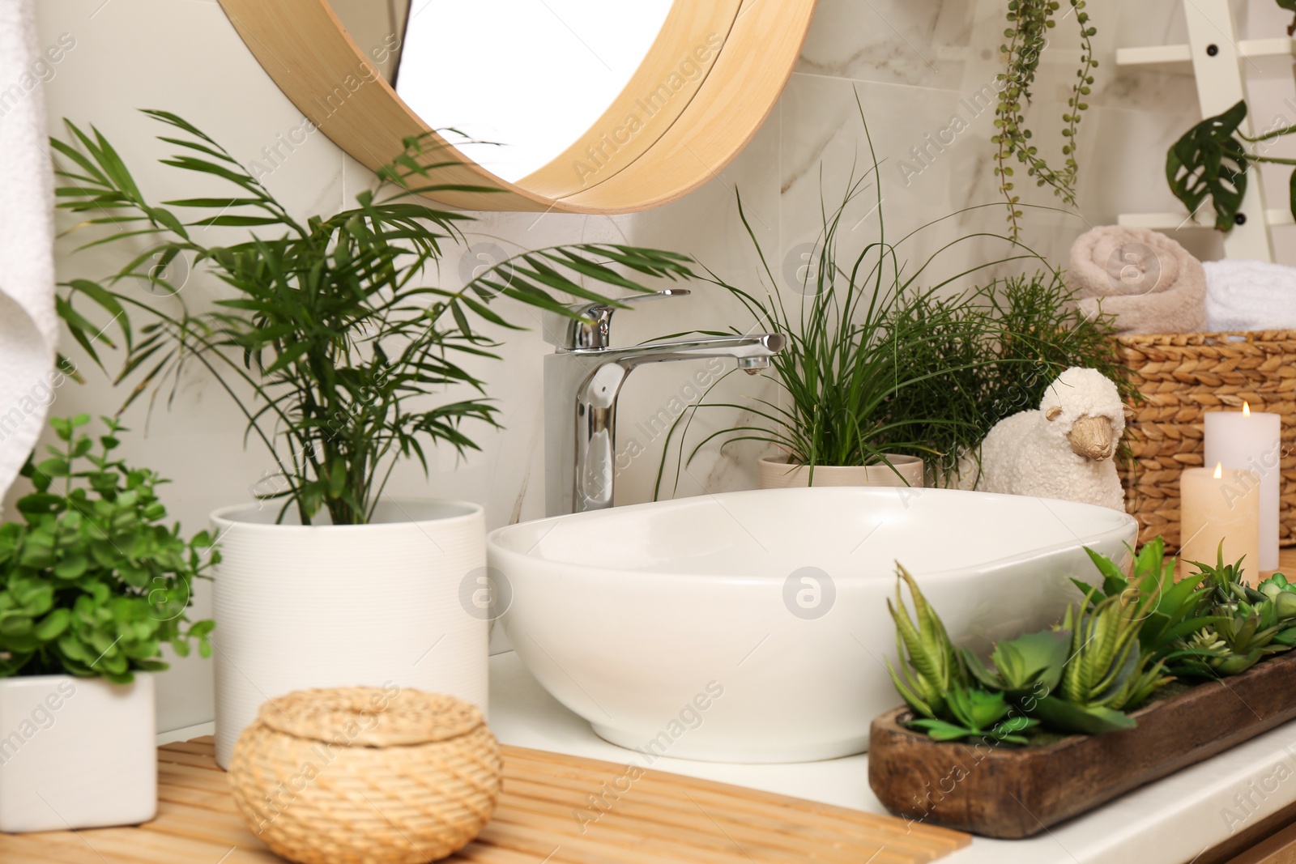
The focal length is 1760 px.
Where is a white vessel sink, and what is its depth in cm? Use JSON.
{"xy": [757, 617], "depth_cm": 100.7}
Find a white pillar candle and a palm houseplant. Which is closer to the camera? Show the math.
White pillar candle: at (1255, 456), depth: about 154.4 cm
Palm houseplant: at (328, 407), depth: about 103.0 cm
Compare the depths: 103.0 < 154.4
Answer: palm houseplant
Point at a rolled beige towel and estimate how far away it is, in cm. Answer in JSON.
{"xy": [1138, 280], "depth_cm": 164.6}
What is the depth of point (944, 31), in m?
1.715
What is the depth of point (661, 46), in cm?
139.6
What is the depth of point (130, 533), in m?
0.945
